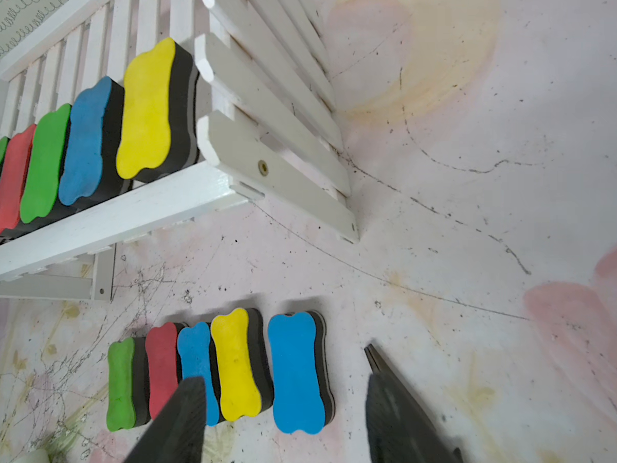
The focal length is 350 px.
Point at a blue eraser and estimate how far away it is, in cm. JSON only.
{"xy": [302, 401], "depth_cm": 23.0}
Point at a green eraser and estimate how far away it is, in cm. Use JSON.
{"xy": [127, 413], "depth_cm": 30.2}
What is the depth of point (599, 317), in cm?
18.4
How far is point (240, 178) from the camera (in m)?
0.135
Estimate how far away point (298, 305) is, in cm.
27.0
